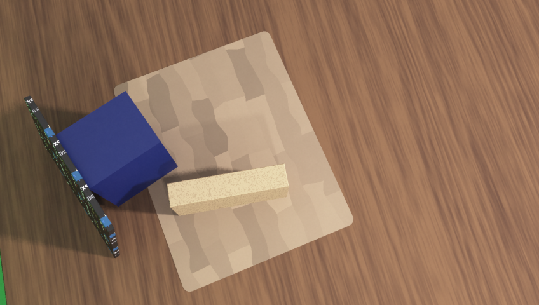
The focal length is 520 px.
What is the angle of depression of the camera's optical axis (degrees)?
74

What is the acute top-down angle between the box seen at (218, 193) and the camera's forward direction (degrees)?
80

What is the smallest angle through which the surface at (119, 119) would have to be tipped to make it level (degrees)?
0

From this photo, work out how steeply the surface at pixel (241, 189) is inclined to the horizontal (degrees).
0

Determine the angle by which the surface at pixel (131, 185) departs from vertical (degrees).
0

